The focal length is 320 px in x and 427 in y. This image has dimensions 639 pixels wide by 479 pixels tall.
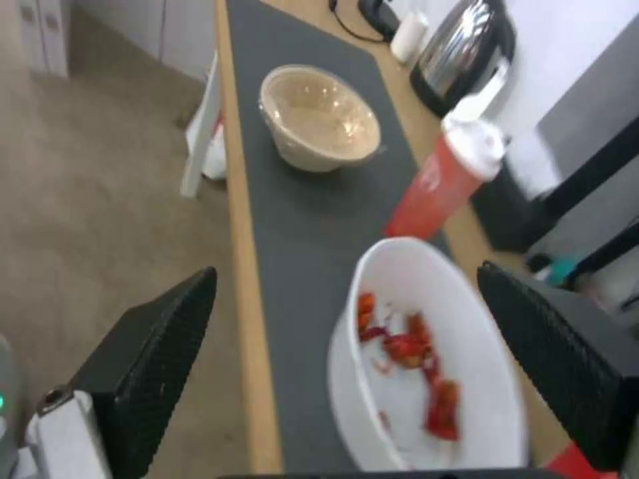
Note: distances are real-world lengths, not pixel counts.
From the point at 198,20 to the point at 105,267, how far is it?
990 mm

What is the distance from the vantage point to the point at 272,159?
19.79 inches

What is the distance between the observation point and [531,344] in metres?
0.10

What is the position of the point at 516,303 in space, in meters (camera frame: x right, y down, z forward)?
(0.062, 0.015, 0.102)

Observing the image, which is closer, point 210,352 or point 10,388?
point 10,388

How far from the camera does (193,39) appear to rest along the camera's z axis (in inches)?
62.78

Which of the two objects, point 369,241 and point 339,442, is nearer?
point 339,442

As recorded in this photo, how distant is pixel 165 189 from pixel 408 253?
1.16 meters

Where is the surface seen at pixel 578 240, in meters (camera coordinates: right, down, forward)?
(0.868, 0.002, 1.075)

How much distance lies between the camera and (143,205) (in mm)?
1227

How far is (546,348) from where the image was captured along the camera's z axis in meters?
0.09

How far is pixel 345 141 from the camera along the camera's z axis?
0.56 metres

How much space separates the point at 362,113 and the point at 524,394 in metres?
0.46

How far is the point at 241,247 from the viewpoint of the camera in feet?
1.34

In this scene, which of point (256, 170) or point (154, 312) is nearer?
point (154, 312)

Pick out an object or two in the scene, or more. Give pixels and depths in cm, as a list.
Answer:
- white lid (474, 144): 40.3 cm
- tan-filled domed bowl (320, 121): 56.2 cm

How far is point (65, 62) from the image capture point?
1.28m

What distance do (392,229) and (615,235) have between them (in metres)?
1.04
